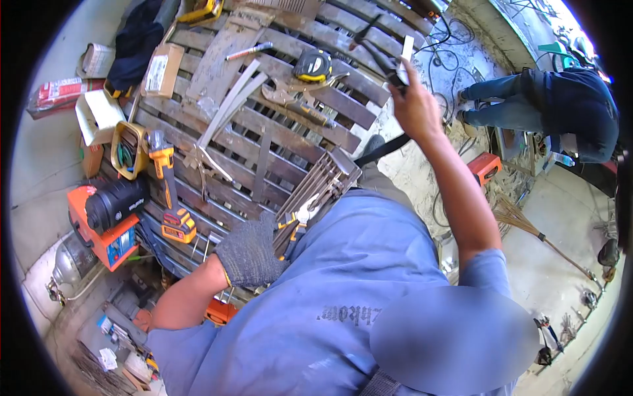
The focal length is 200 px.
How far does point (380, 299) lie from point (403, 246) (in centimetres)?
9.8

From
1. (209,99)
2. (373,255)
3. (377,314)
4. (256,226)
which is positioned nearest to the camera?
(377,314)

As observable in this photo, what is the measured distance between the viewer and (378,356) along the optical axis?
0.512 feet

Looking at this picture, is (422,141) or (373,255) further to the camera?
(422,141)

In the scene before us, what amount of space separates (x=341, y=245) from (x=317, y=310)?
0.108m

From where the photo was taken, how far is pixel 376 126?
4.279 ft

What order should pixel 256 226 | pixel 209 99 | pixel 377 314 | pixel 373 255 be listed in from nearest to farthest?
pixel 377 314, pixel 373 255, pixel 256 226, pixel 209 99

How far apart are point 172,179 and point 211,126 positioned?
20.9cm

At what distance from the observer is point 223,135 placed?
49.2 centimetres

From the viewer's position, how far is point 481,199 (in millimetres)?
280

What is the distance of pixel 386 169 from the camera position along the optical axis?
55.87 inches

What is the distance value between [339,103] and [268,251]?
38.9 cm

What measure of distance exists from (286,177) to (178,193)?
0.389 meters

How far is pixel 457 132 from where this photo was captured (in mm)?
1311

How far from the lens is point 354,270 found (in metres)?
0.274

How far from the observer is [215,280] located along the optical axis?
0.256 meters

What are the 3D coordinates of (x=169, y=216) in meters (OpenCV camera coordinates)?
(-0.483, 0.045, 0.510)

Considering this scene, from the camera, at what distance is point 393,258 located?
27.9 cm

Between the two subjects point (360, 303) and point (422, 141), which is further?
point (422, 141)

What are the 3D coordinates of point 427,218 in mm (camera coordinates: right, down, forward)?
(912, 134, 1571)

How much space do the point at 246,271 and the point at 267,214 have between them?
0.113 meters

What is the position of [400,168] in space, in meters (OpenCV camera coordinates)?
(0.591, -0.255, 1.435)

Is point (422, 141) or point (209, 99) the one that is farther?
point (209, 99)
